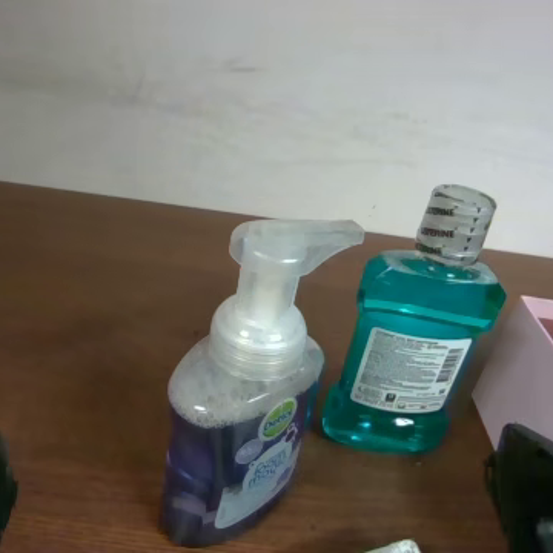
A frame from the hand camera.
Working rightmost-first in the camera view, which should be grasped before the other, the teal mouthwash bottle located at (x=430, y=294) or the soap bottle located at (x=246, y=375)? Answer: The teal mouthwash bottle
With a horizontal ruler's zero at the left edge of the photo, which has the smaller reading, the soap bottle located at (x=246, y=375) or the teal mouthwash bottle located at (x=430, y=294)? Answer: The soap bottle
